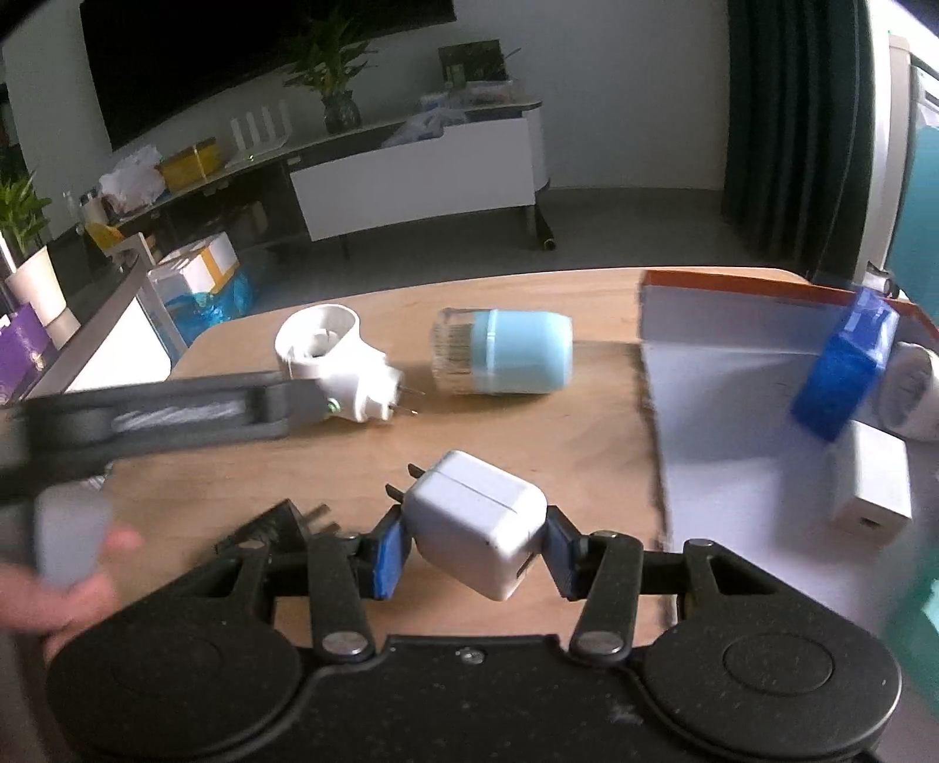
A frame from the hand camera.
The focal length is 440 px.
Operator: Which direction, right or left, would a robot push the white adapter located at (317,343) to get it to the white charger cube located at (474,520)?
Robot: right
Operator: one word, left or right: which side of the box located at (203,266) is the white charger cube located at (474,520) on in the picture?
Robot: right
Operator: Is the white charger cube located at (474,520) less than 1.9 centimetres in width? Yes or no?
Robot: no
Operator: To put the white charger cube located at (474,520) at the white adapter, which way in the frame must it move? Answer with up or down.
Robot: up
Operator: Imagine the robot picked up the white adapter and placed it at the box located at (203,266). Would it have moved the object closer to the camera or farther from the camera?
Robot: farther
